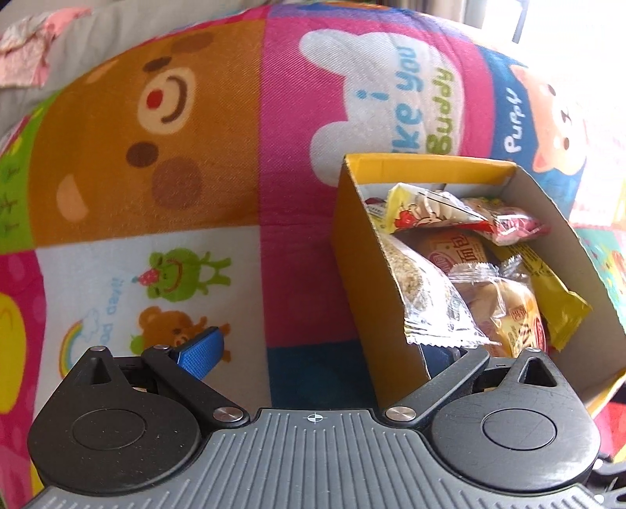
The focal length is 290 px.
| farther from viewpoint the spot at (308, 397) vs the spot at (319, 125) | the spot at (319, 125) |
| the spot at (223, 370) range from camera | 15.9 cm |
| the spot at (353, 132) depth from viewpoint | 18.9 cm |
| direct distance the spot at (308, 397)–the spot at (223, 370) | 5.2 cm |
